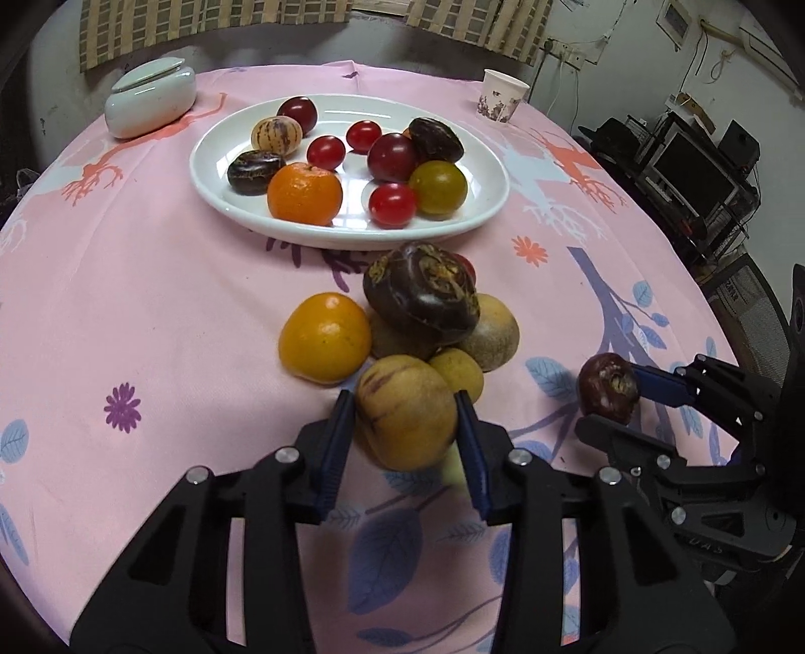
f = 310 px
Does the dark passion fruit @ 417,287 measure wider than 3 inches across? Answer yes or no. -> no
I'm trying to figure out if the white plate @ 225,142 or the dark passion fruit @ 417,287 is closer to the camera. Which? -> the dark passion fruit
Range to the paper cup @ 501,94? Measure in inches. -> 13.6 inches
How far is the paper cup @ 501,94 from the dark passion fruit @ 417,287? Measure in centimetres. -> 41.7 centimetres
